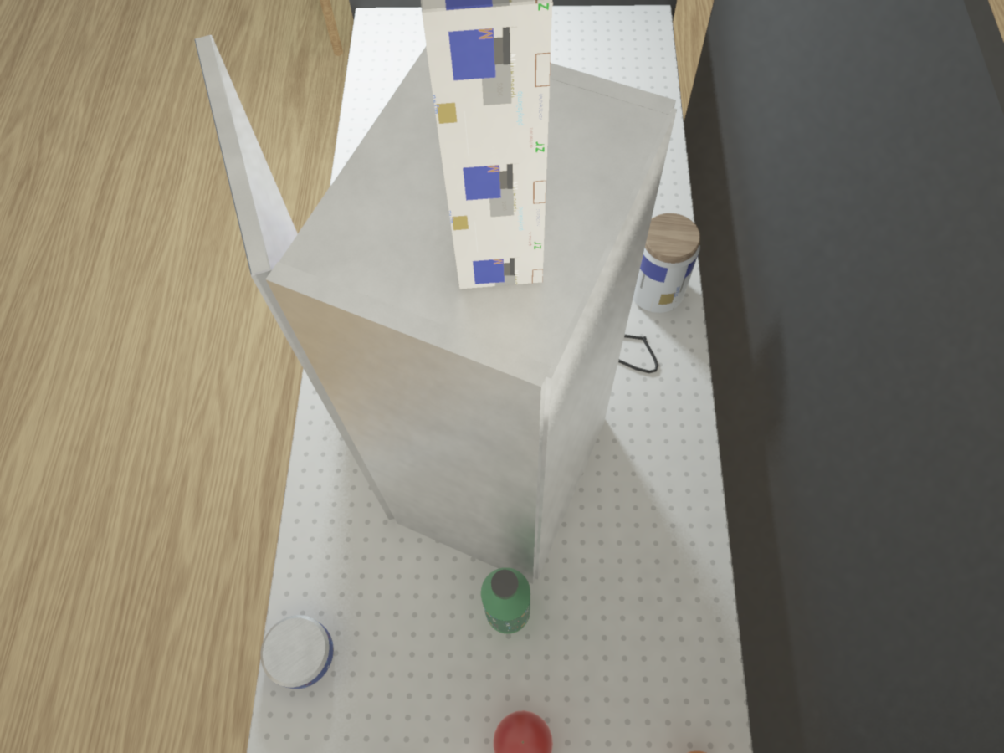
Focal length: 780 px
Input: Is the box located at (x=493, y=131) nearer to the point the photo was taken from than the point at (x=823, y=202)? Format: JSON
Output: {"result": true}
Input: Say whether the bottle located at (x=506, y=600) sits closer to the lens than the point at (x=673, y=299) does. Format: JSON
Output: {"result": true}
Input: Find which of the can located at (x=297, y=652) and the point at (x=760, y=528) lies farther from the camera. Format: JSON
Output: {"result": "point at (x=760, y=528)"}
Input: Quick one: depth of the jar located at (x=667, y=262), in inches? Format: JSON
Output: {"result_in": 42.6}
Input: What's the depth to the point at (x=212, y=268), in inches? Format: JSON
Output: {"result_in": 80.9}
